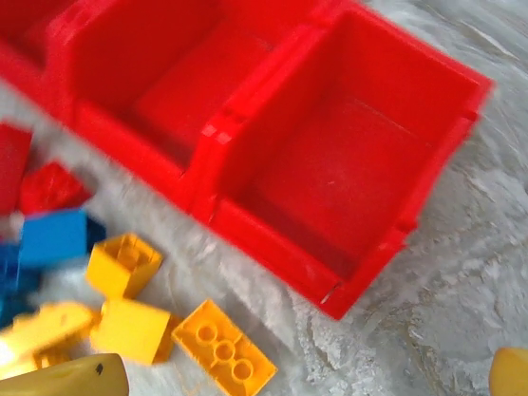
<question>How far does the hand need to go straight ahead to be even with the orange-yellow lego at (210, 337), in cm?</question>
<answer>approx. 11.3 cm</answer>
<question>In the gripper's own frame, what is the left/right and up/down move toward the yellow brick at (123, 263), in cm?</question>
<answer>12.0 cm left and 5.2 cm down</answer>
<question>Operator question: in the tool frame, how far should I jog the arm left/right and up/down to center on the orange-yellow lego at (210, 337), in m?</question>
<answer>0.061 m left and 0.090 m down</answer>
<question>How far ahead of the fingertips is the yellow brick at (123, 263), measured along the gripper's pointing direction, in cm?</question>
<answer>approx. 14.0 cm</answer>
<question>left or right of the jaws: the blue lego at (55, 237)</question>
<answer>left</answer>
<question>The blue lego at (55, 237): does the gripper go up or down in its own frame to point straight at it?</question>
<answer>down</answer>
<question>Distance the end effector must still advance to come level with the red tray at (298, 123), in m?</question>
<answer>approx. 0.239 m</answer>
